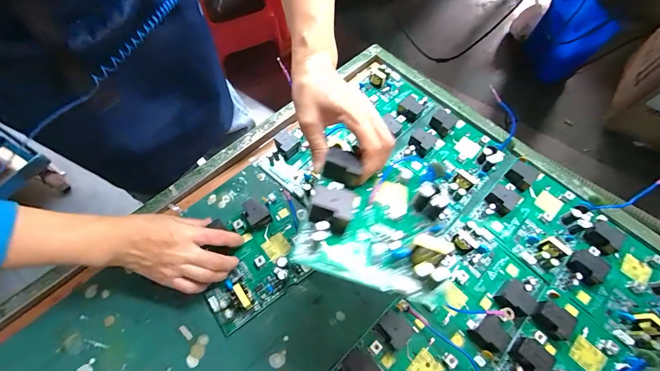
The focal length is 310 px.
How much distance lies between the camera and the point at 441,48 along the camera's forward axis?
1395mm

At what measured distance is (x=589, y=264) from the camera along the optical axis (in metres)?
0.352

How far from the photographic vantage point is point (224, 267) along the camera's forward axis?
333 mm

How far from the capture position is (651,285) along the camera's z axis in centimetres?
35.9

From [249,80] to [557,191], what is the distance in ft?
3.164

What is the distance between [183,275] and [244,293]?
0.065m

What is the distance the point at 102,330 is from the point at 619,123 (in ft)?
4.751

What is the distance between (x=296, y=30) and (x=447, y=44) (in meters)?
1.321

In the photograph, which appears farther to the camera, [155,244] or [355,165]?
[155,244]

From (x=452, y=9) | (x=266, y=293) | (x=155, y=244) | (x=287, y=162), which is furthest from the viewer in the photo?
(x=452, y=9)

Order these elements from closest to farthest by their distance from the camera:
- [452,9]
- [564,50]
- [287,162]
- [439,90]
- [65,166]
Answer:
[287,162]
[439,90]
[65,166]
[564,50]
[452,9]

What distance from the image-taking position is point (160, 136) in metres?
0.485

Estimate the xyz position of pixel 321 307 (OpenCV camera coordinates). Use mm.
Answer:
(-9, 136, 346)

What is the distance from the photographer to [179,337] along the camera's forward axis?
332 mm

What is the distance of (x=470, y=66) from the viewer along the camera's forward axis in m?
1.259

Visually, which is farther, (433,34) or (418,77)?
(433,34)

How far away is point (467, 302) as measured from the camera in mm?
347

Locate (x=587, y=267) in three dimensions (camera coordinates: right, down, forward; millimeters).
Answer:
(292, 93, 352)

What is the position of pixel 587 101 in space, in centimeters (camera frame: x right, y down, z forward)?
(90.1, -29.5, 108.6)

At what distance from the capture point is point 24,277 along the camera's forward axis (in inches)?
30.00

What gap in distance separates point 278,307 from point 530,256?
0.979 ft

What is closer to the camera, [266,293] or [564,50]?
[266,293]

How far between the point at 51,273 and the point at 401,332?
38.7 centimetres
